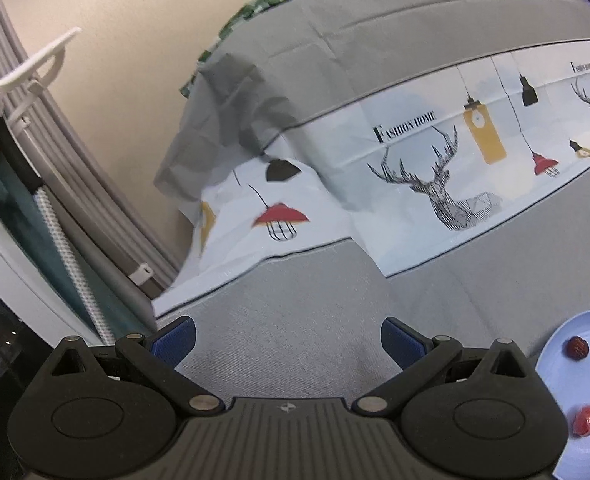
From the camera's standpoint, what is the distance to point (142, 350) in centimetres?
8.1

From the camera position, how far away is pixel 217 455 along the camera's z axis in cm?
4.1

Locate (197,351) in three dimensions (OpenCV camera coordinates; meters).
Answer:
(-0.081, 0.092, 0.216)

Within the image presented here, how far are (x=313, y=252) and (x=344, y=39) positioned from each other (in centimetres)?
36.3

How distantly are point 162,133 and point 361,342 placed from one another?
2.178 feet

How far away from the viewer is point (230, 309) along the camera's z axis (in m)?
0.240

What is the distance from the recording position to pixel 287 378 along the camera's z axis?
176mm

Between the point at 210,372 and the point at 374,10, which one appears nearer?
the point at 210,372

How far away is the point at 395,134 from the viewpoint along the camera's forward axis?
1.440 feet

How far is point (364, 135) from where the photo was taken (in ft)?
1.437

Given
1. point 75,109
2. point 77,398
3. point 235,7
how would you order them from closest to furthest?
point 77,398
point 235,7
point 75,109

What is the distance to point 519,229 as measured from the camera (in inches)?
13.23

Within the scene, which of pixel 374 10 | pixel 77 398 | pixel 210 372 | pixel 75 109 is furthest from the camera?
pixel 75 109

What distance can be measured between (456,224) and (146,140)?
71.1cm

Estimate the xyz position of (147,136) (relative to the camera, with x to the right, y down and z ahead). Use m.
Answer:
(-0.372, -0.265, 0.623)

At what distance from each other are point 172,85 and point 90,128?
0.883 feet

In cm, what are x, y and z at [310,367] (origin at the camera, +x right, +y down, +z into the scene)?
(1.1, 8.6, 18.1)

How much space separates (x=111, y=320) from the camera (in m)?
0.492

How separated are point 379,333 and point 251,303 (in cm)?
10.9

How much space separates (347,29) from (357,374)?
0.487 meters

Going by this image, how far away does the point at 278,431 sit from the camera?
50mm

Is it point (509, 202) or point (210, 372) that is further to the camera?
point (509, 202)
